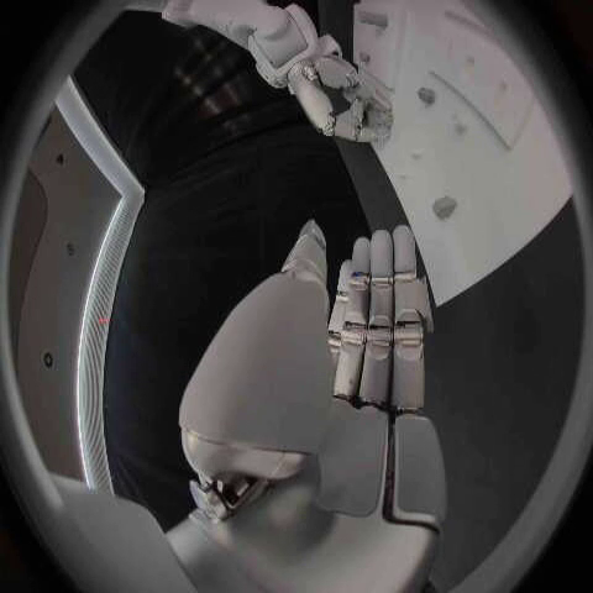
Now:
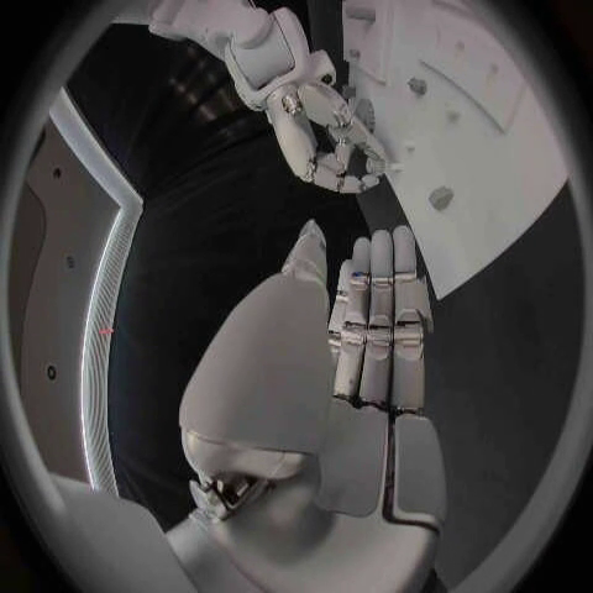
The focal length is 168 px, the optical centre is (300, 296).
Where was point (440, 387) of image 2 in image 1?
[435, 347]
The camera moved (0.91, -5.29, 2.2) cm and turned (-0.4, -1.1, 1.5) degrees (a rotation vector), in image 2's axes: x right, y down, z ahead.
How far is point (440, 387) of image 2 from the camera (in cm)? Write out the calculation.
Match in image 1: (435, 347)
Lens distortion: too large to triangulate
Estimated depth ≈ 18.9 cm
